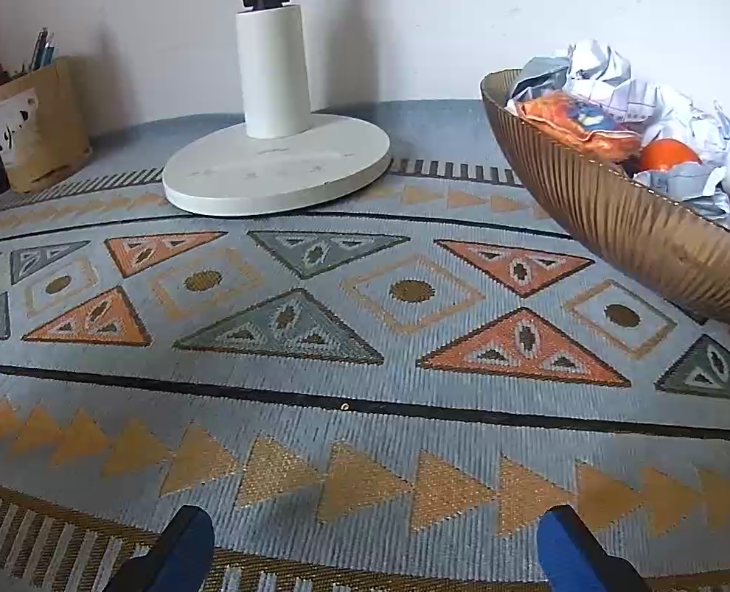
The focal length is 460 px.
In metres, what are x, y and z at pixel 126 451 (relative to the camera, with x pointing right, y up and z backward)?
(-0.086, -0.052, -0.139)

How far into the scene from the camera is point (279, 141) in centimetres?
31.4

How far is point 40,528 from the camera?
11.3 centimetres

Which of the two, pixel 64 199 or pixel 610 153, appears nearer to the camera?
pixel 610 153

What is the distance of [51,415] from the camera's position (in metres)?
0.152

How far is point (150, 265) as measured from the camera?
22.8 centimetres

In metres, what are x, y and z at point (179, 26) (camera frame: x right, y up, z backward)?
(-0.164, 0.255, -0.338)

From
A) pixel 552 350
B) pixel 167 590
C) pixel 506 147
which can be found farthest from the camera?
pixel 506 147

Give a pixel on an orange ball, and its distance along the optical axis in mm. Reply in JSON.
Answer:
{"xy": [666, 154], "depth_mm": 183}

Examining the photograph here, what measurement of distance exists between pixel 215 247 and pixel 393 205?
103 mm

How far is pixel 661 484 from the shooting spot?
12.3 centimetres

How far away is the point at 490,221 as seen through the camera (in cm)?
25.1

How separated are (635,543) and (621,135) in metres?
0.159

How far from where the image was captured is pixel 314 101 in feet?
1.244

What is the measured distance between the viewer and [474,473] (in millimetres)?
132

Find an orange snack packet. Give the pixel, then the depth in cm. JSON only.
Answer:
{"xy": [578, 121], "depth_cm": 16.8}

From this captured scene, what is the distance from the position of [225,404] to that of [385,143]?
21.4 centimetres

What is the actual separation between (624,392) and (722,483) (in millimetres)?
55

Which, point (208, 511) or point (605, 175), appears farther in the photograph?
point (605, 175)

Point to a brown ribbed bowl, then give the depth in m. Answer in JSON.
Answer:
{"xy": [663, 235], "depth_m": 0.140}
